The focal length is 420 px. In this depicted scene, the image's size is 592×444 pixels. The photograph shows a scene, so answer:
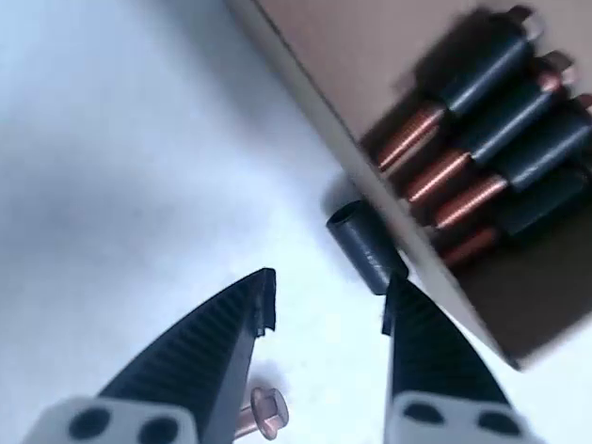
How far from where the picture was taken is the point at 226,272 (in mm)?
166

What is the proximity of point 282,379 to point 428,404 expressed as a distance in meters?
0.111

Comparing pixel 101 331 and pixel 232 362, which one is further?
pixel 101 331

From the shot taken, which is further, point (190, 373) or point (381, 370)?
point (381, 370)

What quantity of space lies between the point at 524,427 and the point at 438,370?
0.020 metres

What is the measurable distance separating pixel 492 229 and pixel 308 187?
7.5 centimetres

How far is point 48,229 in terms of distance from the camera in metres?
0.157

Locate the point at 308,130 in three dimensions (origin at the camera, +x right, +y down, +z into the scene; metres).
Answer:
(0.005, -0.034, 0.156)

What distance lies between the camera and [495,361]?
0.191m

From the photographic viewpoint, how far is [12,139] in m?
0.146

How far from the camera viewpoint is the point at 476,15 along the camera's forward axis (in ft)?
0.511

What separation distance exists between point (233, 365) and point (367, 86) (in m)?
0.110

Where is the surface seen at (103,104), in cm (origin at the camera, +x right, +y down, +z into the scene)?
(-6.6, -4.0, 14.6)

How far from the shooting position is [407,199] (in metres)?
0.166

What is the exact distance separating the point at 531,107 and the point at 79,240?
0.558ft

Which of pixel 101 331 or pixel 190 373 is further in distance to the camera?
pixel 101 331

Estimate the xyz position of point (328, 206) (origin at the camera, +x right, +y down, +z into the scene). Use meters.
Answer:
(0.012, -0.006, 0.164)

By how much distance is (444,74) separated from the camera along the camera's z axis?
15.5 cm

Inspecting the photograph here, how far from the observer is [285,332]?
6.91 inches

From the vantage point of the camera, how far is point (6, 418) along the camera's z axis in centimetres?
17.3

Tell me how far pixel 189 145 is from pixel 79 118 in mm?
37
